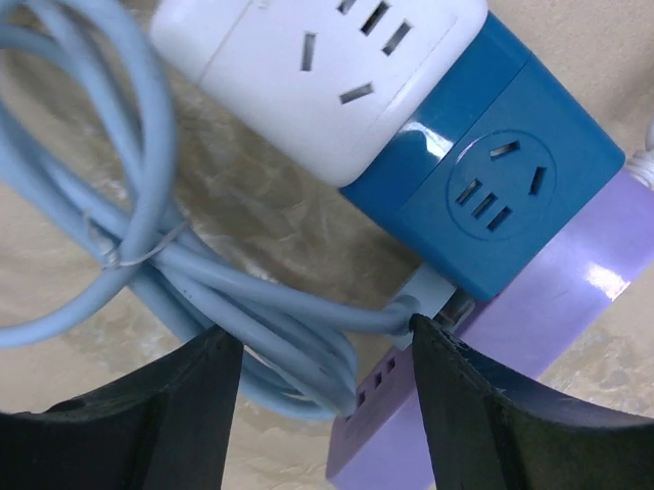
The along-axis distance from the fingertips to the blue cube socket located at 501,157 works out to 0.016m.
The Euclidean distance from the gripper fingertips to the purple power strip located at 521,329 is 0.063m.
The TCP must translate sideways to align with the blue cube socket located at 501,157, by 0.047m to the right.
